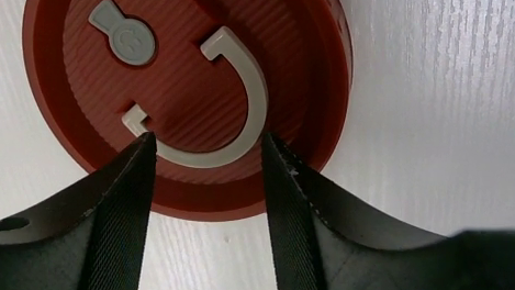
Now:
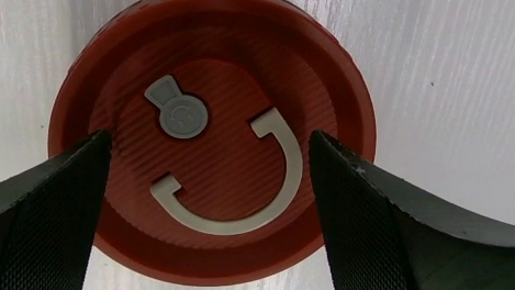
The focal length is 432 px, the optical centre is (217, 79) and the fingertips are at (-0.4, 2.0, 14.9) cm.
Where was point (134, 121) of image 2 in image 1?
[89, 47]
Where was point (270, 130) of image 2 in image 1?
[220, 51]
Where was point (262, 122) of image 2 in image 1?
[212, 43]
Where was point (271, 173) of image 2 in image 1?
[232, 101]
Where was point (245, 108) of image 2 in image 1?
[185, 28]
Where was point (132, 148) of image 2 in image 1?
[94, 75]
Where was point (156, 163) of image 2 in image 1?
[118, 90]
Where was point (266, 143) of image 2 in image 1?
[218, 66]
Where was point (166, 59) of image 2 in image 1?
out of view
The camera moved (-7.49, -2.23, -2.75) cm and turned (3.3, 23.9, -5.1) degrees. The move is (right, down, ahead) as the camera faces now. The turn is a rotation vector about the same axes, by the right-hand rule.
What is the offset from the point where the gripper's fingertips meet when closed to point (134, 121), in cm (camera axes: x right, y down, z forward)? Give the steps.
Same point in image 1: (89, 47)
Lens distortion: small
Corrected for the turn = (89, 47) rotated by (-3.3, -23.9, 5.1) degrees = (-146, 44)
Parallax in x = -146 − 134 = -280 px
Pixels from centre = -146 − 217 = -363 px
Depth = (focal length × move right − pixels from centre × move ahead) ÷ parallax = (432 × (-7.49) − (-363) × (-2.75)) ÷ (-280) = (-3235.68 − 998.25) ÷ (-280) = -4233.93 ÷ (-280) = 15.1 cm
Right of the camera = (x − centre x) × depth ÷ focal length = (134 − 217) × 15.1 ÷ 432 = -2.9 cm
Down from the camera = (y − centre y) × depth ÷ focal length = (121 − 79) × 15.1 ÷ 432 = 1.5 cm
From the fingertips = (right, down, depth) − fingertips = (-2.9, 1.5, 15.1) − (-0.4, 2.0, 14.9) = (-2.5, -0.5, 0.2) cm
Would the fingertips close on that exact spot? maybe
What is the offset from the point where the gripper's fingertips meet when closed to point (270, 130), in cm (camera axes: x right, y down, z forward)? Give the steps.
Same point in image 1: (220, 51)
Lens distortion: small
Corrected for the turn = (220, 51) rotated by (-3.3, -23.9, 5.1) degrees = (31, 67)
Parallax in x = 31 − 270 = -239 px
Pixels from centre = 31 − 217 = -186 px
Depth = (focal length × move right − pixels from centre × move ahead) ÷ parallax = (432 × (-7.49) − (-186) × (-2.75)) ÷ (-239) = (-3235.68 − 511.5) ÷ (-239) = -3747.18 ÷ (-239) = 15.7 cm
Right of the camera = (x − centre x) × depth ÷ focal length = (270 − 217) × 15.7 ÷ 432 = 1.9 cm
Down from the camera = (y − centre y) × depth ÷ focal length = (130 − 79) × 15.7 ÷ 432 = 1.9 cm
From the fingertips = (right, down, depth) − fingertips = (1.9, 1.9, 15.7) − (-0.4, 2.0, 14.9) = (2.3, -0.1, 0.8) cm
Would the fingertips close on that exact spot? maybe
